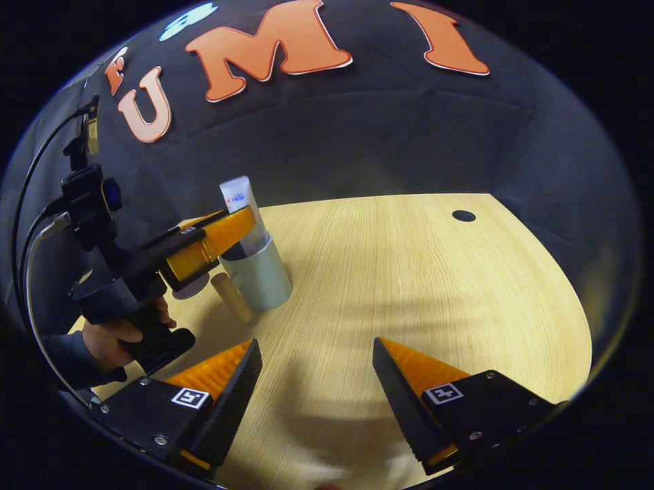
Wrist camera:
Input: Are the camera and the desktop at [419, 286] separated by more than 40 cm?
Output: no
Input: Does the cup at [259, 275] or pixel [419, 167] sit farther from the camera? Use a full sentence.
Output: Of the cup at [259, 275] and pixel [419, 167], the one with the larger depth is pixel [419, 167].
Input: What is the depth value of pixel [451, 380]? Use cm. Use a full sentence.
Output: The z-distance from the camera to pixel [451, 380] is 8.1 cm.
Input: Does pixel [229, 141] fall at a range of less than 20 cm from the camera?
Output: no
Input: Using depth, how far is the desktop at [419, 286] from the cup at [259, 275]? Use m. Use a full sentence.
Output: The desktop at [419, 286] and the cup at [259, 275] are 0.227 m apart.
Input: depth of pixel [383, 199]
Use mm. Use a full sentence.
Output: Looking through the camera, pixel [383, 199] is about 557 mm away.
